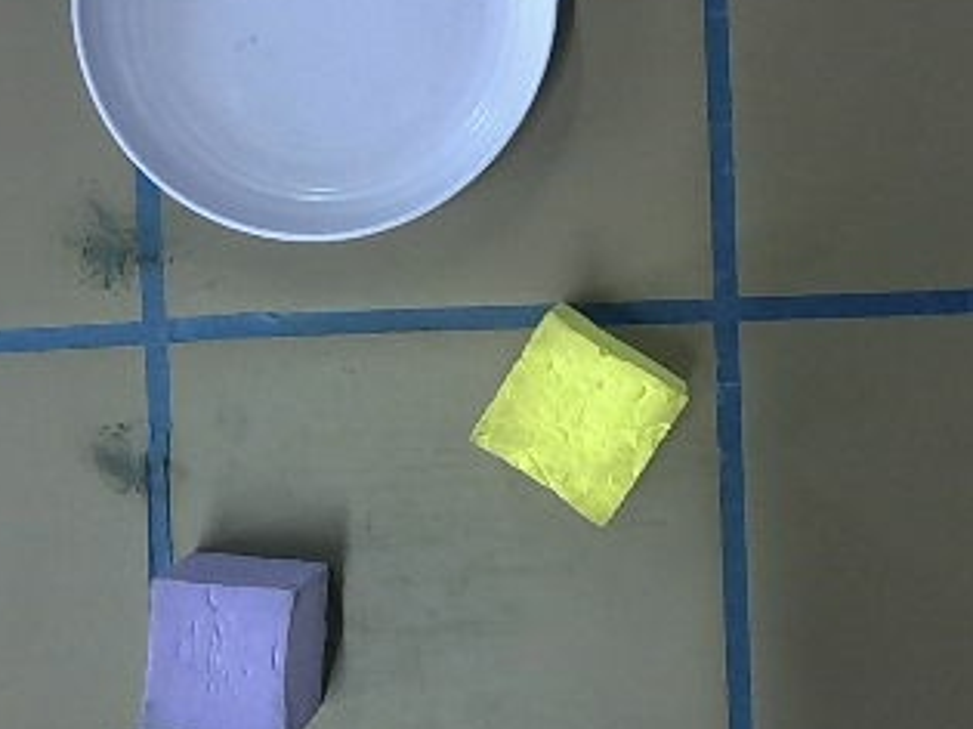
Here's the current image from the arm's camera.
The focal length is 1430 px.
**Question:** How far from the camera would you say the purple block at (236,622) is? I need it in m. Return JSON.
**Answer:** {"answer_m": 0.544}

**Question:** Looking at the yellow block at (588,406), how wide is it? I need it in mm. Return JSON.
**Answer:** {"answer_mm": 61}

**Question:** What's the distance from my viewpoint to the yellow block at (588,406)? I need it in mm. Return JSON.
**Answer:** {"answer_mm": 534}

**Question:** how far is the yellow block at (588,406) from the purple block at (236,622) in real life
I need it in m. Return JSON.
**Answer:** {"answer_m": 0.158}

